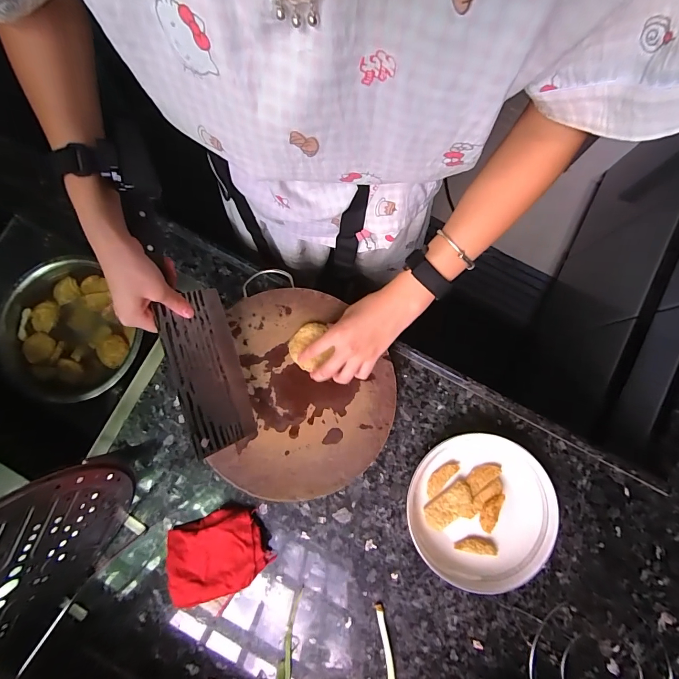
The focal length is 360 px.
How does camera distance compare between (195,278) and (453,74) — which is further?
(195,278)

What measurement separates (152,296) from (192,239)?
23.6cm

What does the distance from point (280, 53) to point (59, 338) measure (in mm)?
705

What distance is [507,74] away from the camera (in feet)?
0.628

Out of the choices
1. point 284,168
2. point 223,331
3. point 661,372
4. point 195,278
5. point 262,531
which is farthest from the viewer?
point 661,372

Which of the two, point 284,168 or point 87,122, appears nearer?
point 284,168

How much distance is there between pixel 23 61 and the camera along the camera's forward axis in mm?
305

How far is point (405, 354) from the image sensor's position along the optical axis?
21.52 inches

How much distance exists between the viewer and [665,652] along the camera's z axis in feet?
1.554

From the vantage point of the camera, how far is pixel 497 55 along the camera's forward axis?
0.183 m

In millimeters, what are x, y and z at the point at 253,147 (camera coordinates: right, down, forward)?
(-66, -147, 276)

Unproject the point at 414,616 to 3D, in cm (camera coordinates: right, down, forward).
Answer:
(10.3, 38.2, 49.5)

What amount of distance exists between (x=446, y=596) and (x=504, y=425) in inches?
9.91

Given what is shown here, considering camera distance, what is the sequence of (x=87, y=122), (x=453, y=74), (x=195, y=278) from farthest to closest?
1. (x=195, y=278)
2. (x=87, y=122)
3. (x=453, y=74)

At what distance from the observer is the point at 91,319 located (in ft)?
2.339

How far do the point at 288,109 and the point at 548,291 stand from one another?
1344 mm

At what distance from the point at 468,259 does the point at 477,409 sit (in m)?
0.250

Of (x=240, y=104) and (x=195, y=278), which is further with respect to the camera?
(x=195, y=278)

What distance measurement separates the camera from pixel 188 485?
0.517 m

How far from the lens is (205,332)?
1.436 ft

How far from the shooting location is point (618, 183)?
1.317 m

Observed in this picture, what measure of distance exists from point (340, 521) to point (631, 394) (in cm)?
60.9

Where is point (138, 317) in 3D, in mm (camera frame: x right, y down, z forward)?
(-210, -23, 376)
